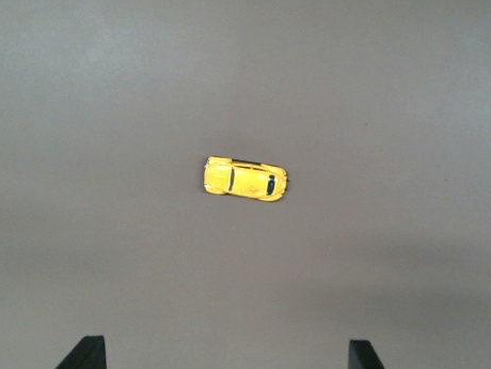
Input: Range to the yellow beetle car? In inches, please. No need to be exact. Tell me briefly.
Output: Maybe 20 inches.
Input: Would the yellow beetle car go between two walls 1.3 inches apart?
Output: no
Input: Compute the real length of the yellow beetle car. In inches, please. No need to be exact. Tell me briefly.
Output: I make the yellow beetle car about 4 inches.
